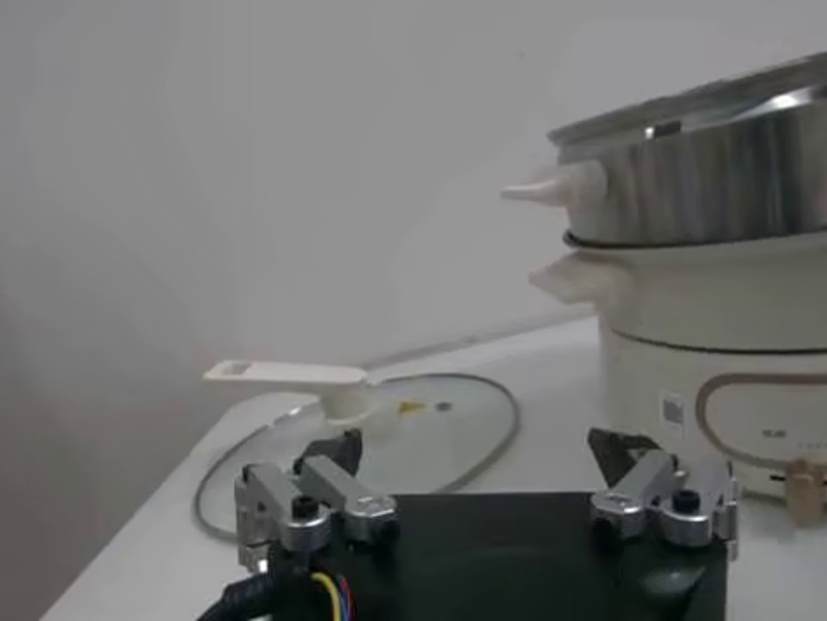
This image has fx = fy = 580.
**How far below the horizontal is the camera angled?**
About 12°.

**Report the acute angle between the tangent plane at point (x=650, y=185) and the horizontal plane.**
About 87°.

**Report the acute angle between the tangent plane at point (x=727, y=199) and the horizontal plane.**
About 86°.

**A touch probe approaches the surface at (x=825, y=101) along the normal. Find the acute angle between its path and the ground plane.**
About 14°.

